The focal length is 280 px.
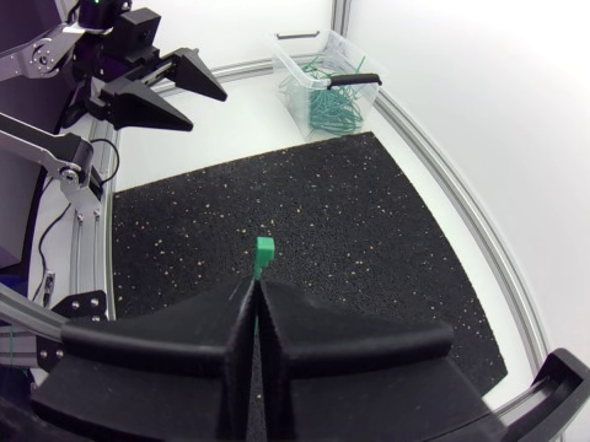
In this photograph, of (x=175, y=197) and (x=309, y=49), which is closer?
(x=175, y=197)

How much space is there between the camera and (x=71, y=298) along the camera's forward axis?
327 millimetres

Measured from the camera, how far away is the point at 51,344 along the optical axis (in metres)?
0.279

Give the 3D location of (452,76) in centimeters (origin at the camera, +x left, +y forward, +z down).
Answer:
(-34.1, 45.9, -29.0)

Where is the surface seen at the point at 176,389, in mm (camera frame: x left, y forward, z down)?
(16, 31, 24)

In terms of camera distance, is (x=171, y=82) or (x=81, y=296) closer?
(x=81, y=296)

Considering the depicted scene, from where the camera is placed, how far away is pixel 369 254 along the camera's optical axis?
0.451 metres

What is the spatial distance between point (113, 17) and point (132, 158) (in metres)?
0.408

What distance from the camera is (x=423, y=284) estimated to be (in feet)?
1.397

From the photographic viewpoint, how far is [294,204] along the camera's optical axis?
494 mm

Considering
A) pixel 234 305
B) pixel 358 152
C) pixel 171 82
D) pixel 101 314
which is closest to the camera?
pixel 234 305

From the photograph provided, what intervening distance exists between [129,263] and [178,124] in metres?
0.293

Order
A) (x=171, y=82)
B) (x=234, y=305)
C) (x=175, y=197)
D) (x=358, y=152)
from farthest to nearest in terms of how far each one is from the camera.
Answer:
(x=171, y=82), (x=358, y=152), (x=175, y=197), (x=234, y=305)

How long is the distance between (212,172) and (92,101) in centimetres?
33.3

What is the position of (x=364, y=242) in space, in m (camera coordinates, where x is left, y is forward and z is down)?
(-0.118, 0.462, 0.037)

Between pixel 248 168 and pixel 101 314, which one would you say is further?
pixel 248 168

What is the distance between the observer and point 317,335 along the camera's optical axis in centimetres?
4.4

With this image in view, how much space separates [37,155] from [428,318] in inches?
26.17

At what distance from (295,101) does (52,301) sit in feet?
2.130

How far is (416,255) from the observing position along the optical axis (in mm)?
454

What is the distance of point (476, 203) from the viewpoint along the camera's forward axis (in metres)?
0.498

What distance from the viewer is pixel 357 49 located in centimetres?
53.2

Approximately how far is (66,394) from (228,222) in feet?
1.477
